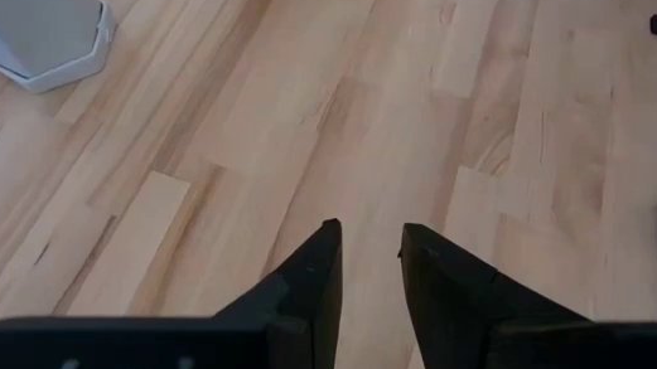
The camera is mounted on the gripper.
Estimate depth: pixel (37,51).
A) 58.8 centimeters
B) 15.1 centimeters
C) 37.3 centimeters
D) 23.7 centimeters
Answer: C
At what distance from the camera does pixel (608,237) appear?
A) 36.9 centimeters
B) 23.5 centimeters
Answer: A
Give me the depth of pixel (357,61).
A) 28.7 centimeters
B) 18.8 centimeters
C) 43.8 centimeters
D) 66.8 centimeters
Answer: C
How far off is pixel (542,160) from whoever took this picture?
A) 39.7 centimeters
B) 18.5 centimeters
Answer: A
From this vantage point, how far off is pixel (144,92)?
A) 19.4 centimeters
B) 42.0 centimeters
Answer: B
